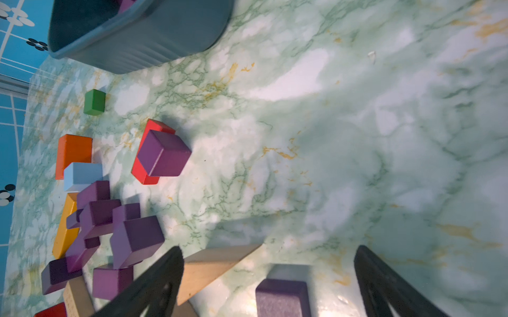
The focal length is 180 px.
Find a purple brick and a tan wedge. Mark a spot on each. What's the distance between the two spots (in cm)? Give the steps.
Purple brick: pixel (282, 296), depth ≈ 10.5 cm
Tan wedge: pixel (215, 263), depth ≈ 11.2 cm
Difference across the image ≈ 4.4 cm
Depth difference = 11.2 - 10.5 = 0.7 cm
Straight-line distance = sqrt(difference across the image^2 + depth difference^2) = sqrt(4.4^2 + 0.7^2) = 4.5 cm
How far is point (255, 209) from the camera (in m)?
0.136
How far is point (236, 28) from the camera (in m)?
0.165
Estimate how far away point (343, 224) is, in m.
0.109
